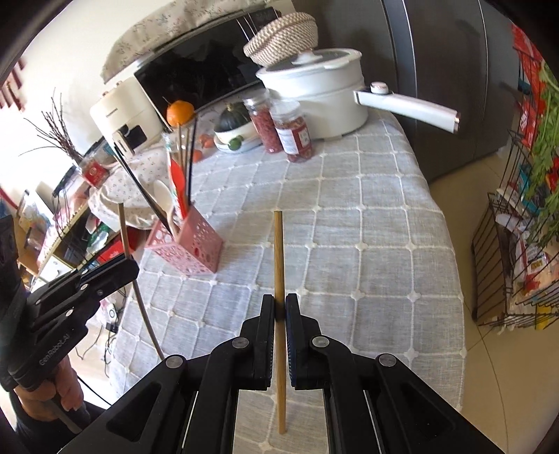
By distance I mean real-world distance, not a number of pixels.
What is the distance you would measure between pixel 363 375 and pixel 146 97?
862 mm

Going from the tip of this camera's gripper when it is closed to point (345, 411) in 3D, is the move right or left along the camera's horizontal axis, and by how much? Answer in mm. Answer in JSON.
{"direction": "right", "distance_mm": 17}

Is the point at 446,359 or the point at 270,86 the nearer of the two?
the point at 446,359

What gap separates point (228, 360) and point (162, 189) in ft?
0.974

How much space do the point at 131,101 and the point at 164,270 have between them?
59.7 centimetres

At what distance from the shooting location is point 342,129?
0.394 metres

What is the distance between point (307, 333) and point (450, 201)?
771 millimetres

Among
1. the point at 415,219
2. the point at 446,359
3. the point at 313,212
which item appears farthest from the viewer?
the point at 313,212

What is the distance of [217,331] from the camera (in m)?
0.278

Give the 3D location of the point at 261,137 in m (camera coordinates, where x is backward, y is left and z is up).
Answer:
(-0.432, 0.042, 0.239)

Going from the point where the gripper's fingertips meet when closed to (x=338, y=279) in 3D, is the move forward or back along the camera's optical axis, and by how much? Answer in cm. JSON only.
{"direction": "forward", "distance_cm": 13.7}

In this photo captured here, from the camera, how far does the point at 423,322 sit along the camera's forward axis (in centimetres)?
19.6

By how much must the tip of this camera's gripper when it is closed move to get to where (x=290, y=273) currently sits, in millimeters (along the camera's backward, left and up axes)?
(-164, -12, -1)

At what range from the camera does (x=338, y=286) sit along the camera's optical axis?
0.855ft

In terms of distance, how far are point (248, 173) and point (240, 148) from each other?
0.089m

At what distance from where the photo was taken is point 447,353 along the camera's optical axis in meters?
0.163

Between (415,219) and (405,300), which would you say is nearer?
(405,300)

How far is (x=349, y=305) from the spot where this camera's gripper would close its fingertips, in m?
0.144

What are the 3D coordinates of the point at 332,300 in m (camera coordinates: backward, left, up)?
(-0.253, -0.063, -0.068)

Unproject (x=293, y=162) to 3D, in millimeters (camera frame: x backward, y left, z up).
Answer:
(-419, -27, 171)

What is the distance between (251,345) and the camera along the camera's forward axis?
80mm

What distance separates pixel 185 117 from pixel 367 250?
1.744 ft

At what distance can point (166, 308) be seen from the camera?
32.8 cm

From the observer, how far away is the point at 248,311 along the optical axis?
28.2 centimetres

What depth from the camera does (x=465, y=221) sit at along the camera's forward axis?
1.679 feet

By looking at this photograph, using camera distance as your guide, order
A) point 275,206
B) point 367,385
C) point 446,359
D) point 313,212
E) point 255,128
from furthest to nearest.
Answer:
1. point 255,128
2. point 275,206
3. point 313,212
4. point 446,359
5. point 367,385

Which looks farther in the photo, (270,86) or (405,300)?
(270,86)
